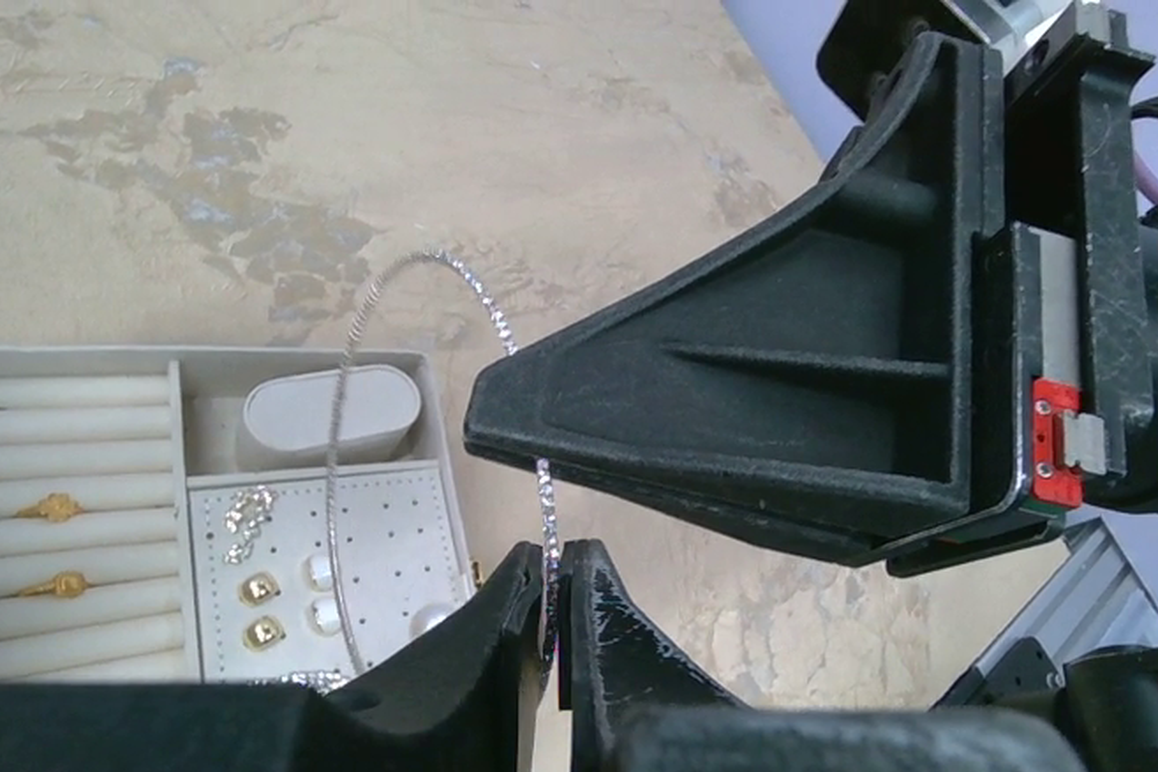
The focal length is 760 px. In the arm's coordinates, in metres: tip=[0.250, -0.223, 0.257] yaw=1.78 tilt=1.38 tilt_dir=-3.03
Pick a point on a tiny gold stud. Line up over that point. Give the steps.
Tiny gold stud: at (263, 633)
Where the gripper would land: (563, 558)
Gap right in the image ~ -0.041 m
Gap up in the image ~ 0.019 m, after correcting for the viewing angle (in raw pixels, the point is below the landing spot)
Image right, in the arm's axes = (cos(yaw), sin(yaw)) = (cos(1.78), sin(1.78)) = (-0.208, 0.978)
Image up, in the arm's axes = (-sin(yaw), cos(yaw)) = (-0.978, -0.208)
Move = gap right * image right + gap up * image up = -0.041 * (-0.208, 0.978) + 0.019 * (-0.978, -0.208) = (-0.010, -0.044) m
Target = tip + move = (0.250, -0.223) + (-0.010, -0.044) = (0.240, -0.267) m
Length of the move = sqrt((-0.010)**2 + (-0.044)**2) = 0.045 m
Lined up before moving (within 0.02 m)? 0.045 >= 0.02, so no
